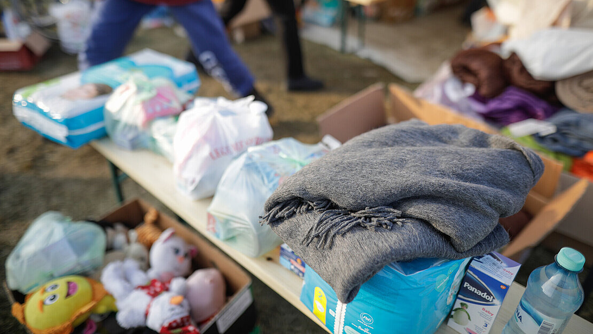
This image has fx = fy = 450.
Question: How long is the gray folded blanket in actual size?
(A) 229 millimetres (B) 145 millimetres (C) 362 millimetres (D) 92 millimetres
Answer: C

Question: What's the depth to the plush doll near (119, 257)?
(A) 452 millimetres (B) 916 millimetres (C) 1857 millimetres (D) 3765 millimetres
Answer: B

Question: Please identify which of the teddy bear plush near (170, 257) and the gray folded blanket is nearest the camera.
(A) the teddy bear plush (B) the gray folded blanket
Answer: B

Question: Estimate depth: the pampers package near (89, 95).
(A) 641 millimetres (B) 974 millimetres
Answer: B

